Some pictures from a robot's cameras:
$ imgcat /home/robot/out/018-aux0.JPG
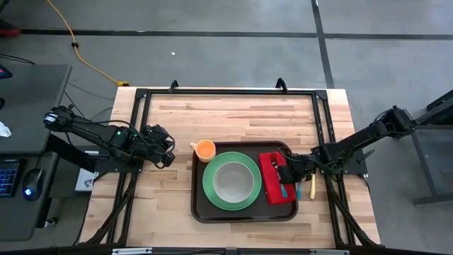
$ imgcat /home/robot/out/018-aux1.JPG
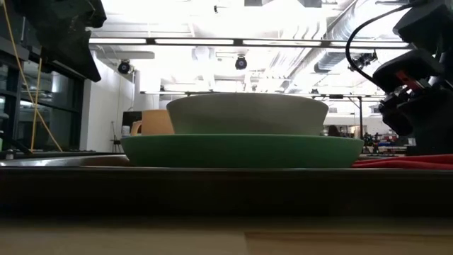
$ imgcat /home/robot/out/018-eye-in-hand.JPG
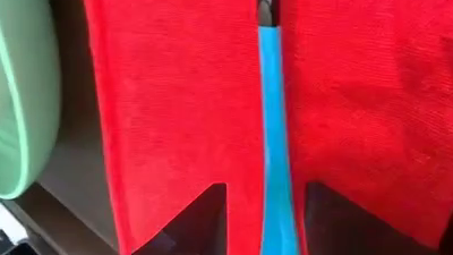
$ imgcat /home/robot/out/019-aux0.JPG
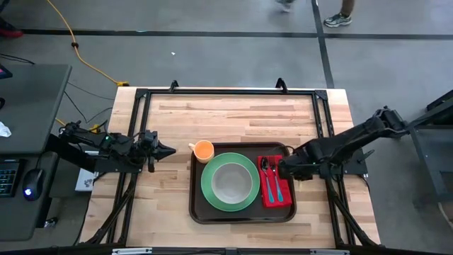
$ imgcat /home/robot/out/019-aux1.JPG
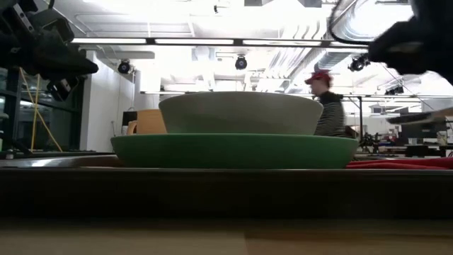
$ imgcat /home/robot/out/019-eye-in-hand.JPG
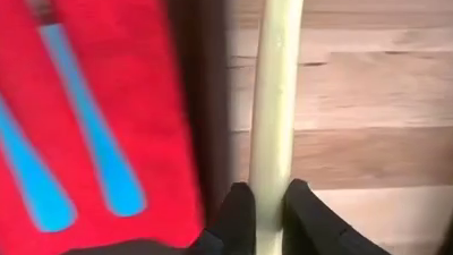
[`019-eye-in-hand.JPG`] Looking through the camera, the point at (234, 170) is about 8in away.
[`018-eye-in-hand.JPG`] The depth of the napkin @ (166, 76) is 5in.
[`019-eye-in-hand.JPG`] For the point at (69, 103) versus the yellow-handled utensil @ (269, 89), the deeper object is the point at (69, 103).
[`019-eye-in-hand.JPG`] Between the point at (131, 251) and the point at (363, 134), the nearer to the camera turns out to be the point at (363, 134).
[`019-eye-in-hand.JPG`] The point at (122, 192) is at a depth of 8in.
